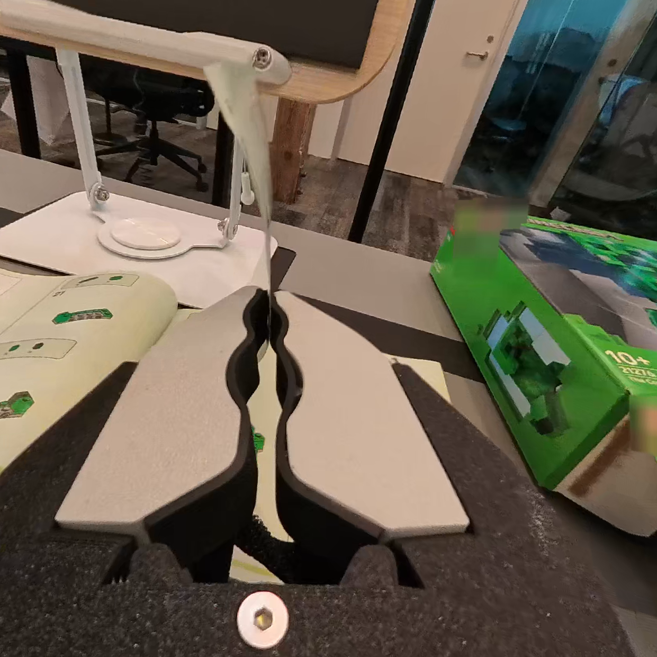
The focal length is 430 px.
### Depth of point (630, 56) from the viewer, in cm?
About 311.1 cm.

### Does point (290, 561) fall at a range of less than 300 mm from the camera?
Yes.

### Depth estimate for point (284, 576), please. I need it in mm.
About 176 mm.

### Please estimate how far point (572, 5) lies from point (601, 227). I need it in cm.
About 167.9 cm.

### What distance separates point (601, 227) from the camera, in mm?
About 2622 mm.

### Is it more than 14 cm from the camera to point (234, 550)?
Yes.

